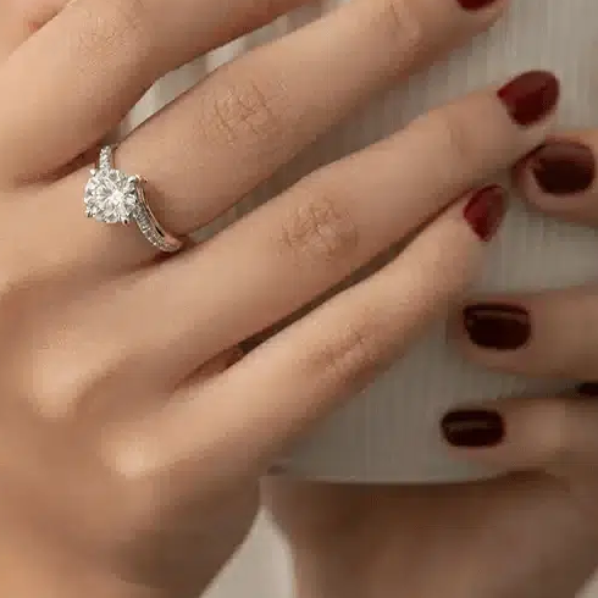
Prompt: What's the distance from my viewpoint to the diamond ring near column 125, row 203, in centimetres? Answer in JSON.
Response: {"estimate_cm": 36.1}

Prompt: What's the distance from my viewpoint to the white ceramic mug near column 530, row 244, in centimetres? Answer in JSON.
Response: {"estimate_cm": 38.6}

Prompt: What's the distance from my viewpoint to the point at column 17, row 421, in centimetres? Answer in JSON.
Response: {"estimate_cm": 37.6}

Prompt: What's the distance from my viewpoint to the point at column 65, row 56, in centimetres? Answer in JSON.
Response: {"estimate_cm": 36.6}

